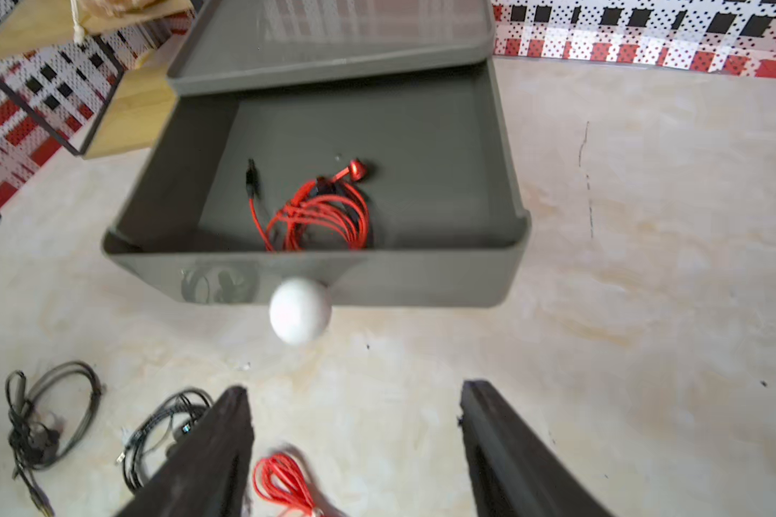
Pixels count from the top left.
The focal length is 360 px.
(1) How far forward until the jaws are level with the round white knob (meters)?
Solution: about 0.061 meters
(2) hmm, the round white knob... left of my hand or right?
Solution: left
